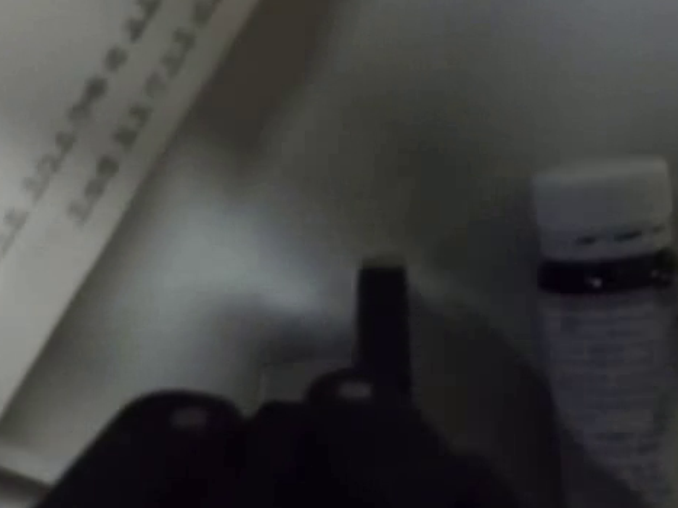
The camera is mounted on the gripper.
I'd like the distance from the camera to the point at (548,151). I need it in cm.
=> 17.8 centimeters
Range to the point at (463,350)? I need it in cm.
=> 17.8 centimeters
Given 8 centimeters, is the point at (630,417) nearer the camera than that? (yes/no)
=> no
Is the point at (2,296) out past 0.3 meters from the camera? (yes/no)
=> no
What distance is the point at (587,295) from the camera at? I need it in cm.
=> 16.9 centimeters
